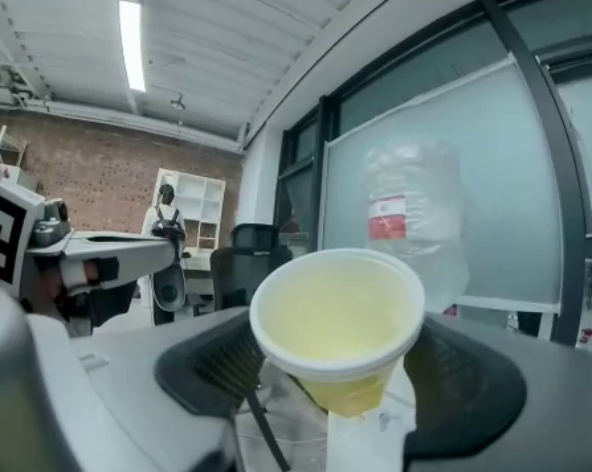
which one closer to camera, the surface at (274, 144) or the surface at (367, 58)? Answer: surface at (367, 58)
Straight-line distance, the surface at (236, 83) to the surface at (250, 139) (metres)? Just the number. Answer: 1.05
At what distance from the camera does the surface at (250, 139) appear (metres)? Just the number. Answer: 3.05
